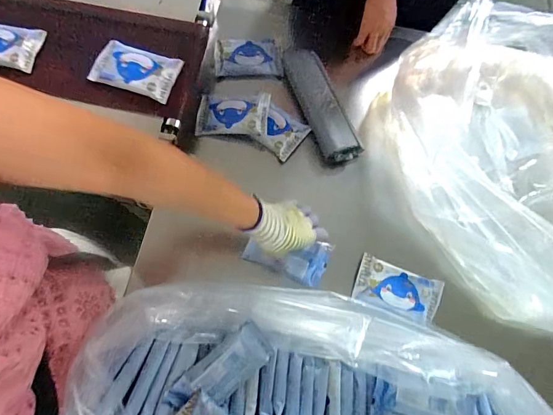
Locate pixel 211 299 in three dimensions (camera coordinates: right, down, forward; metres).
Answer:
(-0.086, 0.120, 0.452)

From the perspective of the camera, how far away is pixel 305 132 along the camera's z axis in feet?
2.239

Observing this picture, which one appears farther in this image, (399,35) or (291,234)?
(399,35)

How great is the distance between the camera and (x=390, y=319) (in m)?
0.494

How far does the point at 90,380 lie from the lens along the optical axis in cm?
37.6

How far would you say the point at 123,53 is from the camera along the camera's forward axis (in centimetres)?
59.6

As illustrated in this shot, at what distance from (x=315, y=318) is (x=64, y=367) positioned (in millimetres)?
306

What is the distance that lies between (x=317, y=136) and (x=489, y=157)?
331 mm

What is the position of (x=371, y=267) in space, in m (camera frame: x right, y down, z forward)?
(0.163, 0.104, 0.617)

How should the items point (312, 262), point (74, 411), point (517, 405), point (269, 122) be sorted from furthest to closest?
point (269, 122) → point (312, 262) → point (517, 405) → point (74, 411)

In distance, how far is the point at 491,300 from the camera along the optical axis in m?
0.627

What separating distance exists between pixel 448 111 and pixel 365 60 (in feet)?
0.672

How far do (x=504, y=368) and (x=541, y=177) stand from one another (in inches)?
16.62

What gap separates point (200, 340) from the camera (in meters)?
0.445

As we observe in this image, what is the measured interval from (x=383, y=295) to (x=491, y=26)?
543mm

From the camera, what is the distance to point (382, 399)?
1.590ft

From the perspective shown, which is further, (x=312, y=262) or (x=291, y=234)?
(x=312, y=262)

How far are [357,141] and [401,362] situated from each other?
0.383 m

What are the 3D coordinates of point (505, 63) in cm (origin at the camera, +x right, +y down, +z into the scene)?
(45.7, -28.8, 74.2)

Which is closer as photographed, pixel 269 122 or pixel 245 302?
pixel 245 302

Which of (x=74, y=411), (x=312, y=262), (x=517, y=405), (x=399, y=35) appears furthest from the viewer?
(x=399, y=35)

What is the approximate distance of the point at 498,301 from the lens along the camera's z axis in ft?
2.027

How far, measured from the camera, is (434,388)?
1.531 ft
